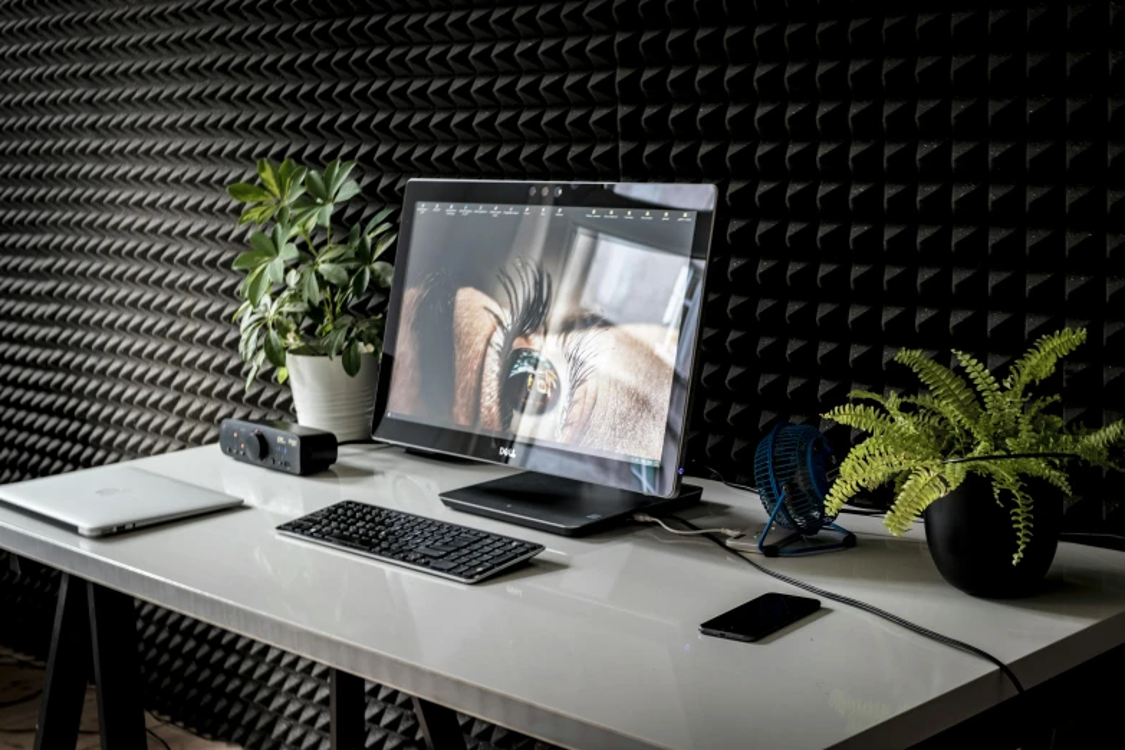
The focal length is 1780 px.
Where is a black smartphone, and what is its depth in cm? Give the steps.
Pixel: (760, 617)
Opposite edges: (701, 632), (819, 601)
Apparent size = sqrt((819 - 701)^2 + (632 - 601)^2) = 122 px
Actual size: about 13.8 cm
Distance = focal length * actual size / apparent size = 1780 * 13.8 / 122 = 201.3 cm
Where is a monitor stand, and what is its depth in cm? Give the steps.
Pixel: (559, 503)
Opposite edges: (441, 497), (697, 500)
Apparent size = sqrt((697 - 441)^2 + (500 - 497)^2) = 256 px
Actual size: about 35.0 cm
Distance = focal length * actual size / apparent size = 1780 * 35.0 / 256 = 243.4 cm
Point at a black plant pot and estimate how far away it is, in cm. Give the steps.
Pixel: (992, 539)
Opposite edges: (926, 536), (1058, 540)
Apparent size = sqrt((1058 - 926)^2 + (540 - 536)^2) = 132 px
Actual size: about 15.2 cm
Distance = focal length * actual size / apparent size = 1780 * 15.2 / 132 = 205.0 cm
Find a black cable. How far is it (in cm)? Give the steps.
Pixel: (865, 608)
Opposite edges: (664, 516), (1020, 686)
Apparent size = sqrt((1020 - 664)^2 + (686 - 516)^2) = 395 px
Actual size: about 43.0 cm
Distance = focal length * actual size / apparent size = 1780 * 43.0 / 395 = 193.8 cm
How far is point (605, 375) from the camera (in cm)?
241.4
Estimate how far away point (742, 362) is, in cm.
262.0
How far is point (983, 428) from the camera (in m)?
2.091
